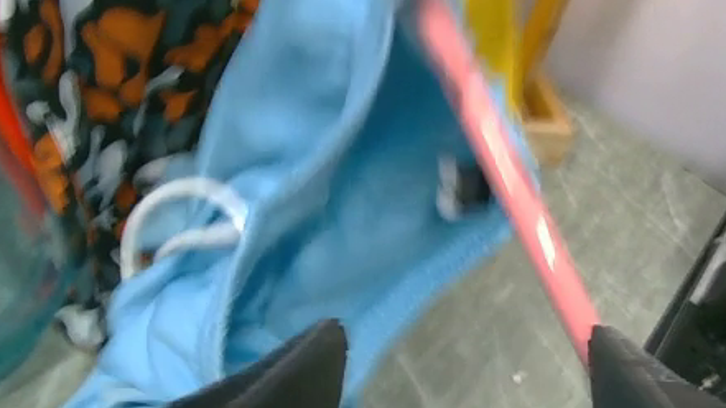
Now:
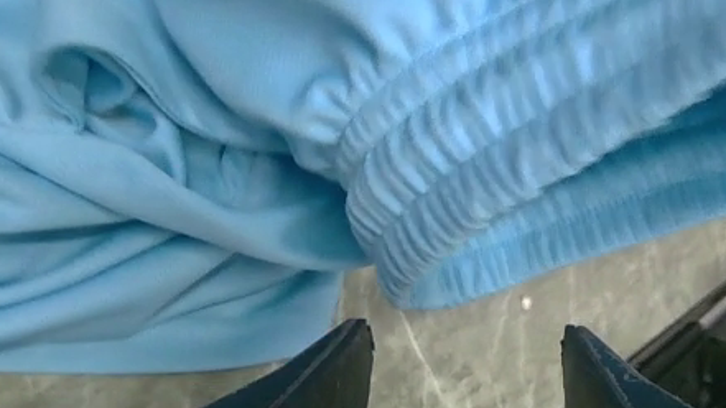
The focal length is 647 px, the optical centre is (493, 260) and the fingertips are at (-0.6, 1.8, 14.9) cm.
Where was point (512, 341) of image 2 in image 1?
[521, 407]
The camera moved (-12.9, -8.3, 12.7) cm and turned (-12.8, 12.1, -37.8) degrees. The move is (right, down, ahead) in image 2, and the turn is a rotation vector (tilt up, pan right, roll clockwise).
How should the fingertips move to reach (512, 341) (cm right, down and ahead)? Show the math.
Match in image 1: (521, 407)
Lens distortion: small
With the camera's turn undone = (521, 407) rotated by (12.8, -12.1, 37.8) degrees = (343, 214)
Disparity in x = 343 - 512 = -169 px
Pixels from centre = 343 - 493 = -150 px
Depth = (focal length * move right - pixels from centre * move ahead) / disparity = (647 * (-12.9) - (-150) * 12.7) / (-169) = (-8346.3 - (-1905)) / (-169) = -6441.3 / (-169) = 38.1 cm
Right of the camera = (x - centre x) * depth / focal length = (512 - 493) * 38.1 / 647 = 1.1 cm
Down from the camera = (y - centre y) * depth / focal length = (341 - 260) * 38.1 / 647 = 4.8 cm
From the fingertips = (right, down, depth) - fingertips = (1.1, 4.8, 38.1) - (-0.6, 1.8, 14.9) = (1.7, 3.0, 23.2) cm
Is that point where the fingertips would close? no
